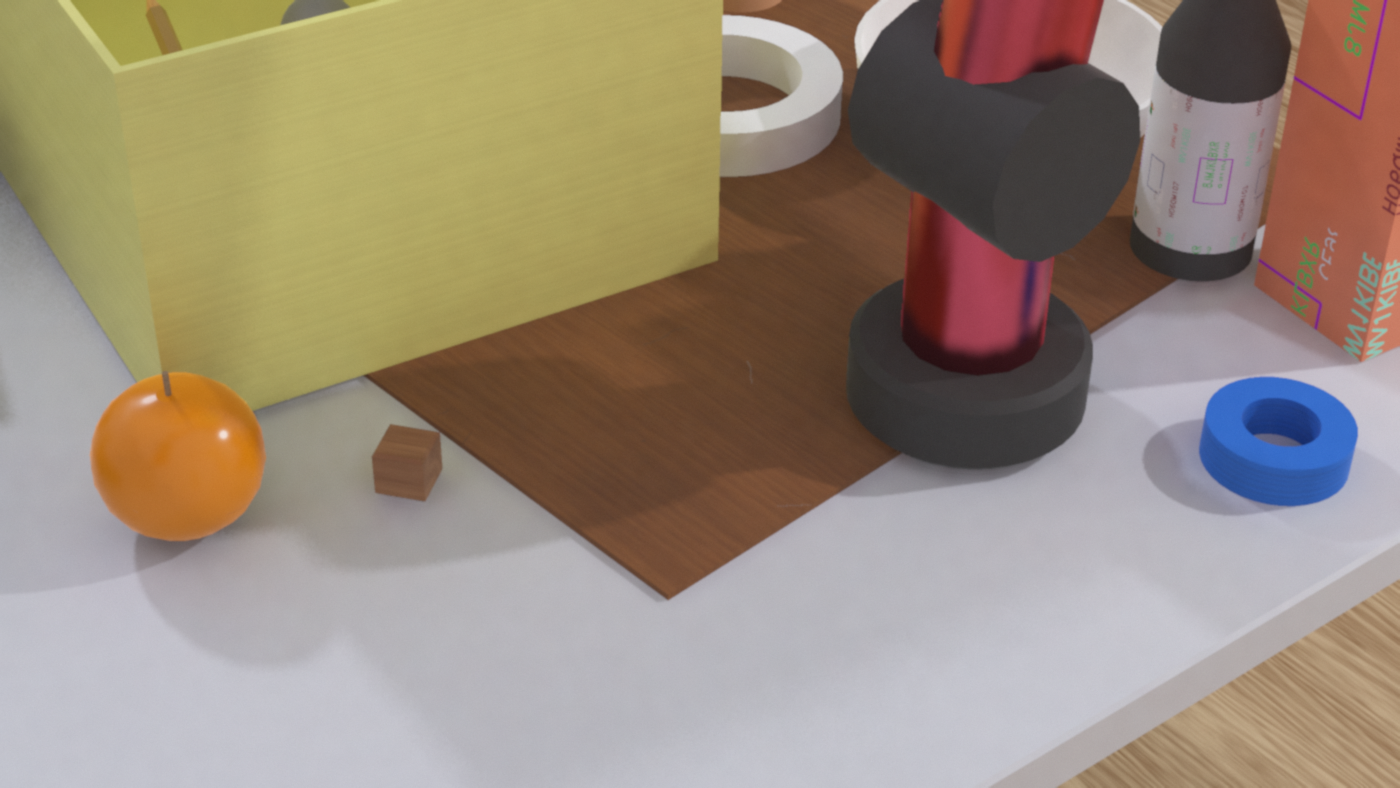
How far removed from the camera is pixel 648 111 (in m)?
0.99

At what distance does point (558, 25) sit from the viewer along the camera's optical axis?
94.6 centimetres

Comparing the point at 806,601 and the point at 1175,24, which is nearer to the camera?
the point at 806,601

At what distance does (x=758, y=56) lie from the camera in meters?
1.18

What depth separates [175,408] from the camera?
0.88m

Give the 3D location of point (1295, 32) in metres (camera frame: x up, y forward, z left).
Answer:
(0.387, 2.507, -0.638)

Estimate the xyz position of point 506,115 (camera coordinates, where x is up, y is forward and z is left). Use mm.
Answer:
(114, 958, 79)

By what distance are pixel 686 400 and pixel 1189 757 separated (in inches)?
31.94

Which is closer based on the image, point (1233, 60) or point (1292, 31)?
point (1233, 60)

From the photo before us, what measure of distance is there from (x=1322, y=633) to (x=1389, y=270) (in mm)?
836

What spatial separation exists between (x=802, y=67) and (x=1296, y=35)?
4.872ft

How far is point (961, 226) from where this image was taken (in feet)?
2.95

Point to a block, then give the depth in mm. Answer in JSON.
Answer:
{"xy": [407, 462], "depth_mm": 920}

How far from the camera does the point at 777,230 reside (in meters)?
1.08

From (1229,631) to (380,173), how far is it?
378 mm

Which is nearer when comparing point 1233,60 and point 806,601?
point 806,601

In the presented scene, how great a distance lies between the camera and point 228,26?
1.23 metres

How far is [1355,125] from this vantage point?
0.97 m
